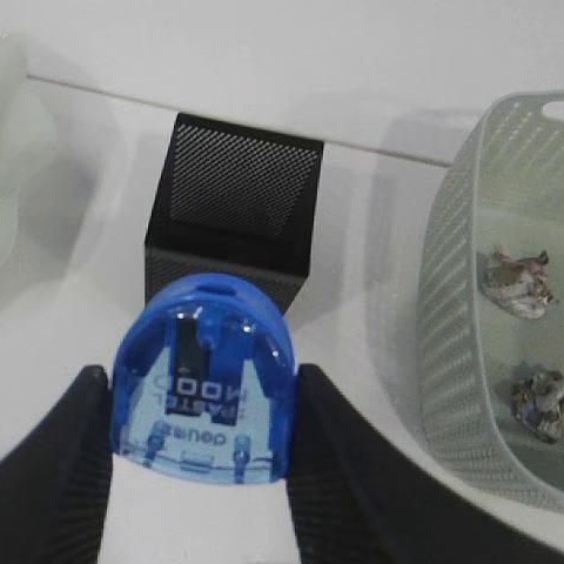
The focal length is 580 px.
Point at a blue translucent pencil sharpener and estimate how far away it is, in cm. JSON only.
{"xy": [206, 369], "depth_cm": 10.9}
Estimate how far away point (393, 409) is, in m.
0.328
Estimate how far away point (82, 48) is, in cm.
42.7
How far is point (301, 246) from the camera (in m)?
0.270
